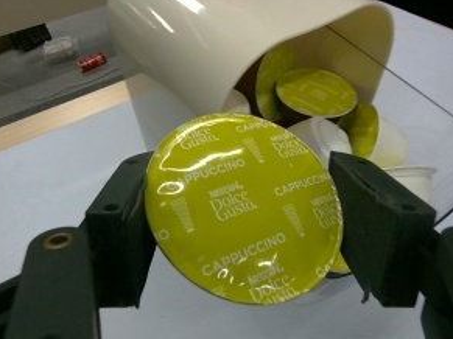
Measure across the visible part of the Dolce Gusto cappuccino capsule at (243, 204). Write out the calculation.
Actual size ≈ 5.1 cm
Endpoints: (243, 114), (243, 302)
Apparent size = 302 - 114 = 188 px
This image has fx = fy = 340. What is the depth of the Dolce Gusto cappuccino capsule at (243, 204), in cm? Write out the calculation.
Distance = focal length · actual size / apparent size = 340 · 5.1 / 188 = 9.2 cm
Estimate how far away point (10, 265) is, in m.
0.31
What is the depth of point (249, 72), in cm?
22.4
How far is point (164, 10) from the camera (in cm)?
19.0
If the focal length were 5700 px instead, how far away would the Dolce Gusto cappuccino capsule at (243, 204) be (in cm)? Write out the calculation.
Distance = focal length · actual size / apparent size = 5700 · 5.1 / 188 = 154.6 cm
